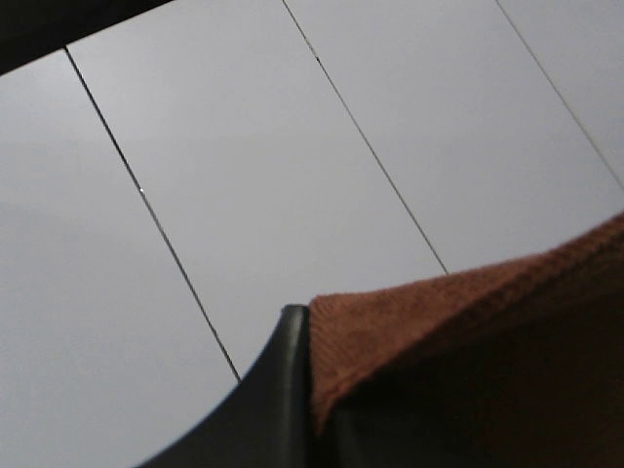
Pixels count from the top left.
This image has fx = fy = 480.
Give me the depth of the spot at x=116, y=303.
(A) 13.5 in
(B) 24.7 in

(B) 24.7 in

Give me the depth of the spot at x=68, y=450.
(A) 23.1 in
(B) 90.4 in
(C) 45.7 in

(A) 23.1 in

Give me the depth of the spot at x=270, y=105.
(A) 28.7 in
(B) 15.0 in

(A) 28.7 in

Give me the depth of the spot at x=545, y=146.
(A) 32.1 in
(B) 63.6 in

(A) 32.1 in

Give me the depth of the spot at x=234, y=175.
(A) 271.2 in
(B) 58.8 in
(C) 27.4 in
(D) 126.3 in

(C) 27.4 in

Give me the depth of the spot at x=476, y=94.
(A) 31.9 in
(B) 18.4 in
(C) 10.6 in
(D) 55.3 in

(A) 31.9 in

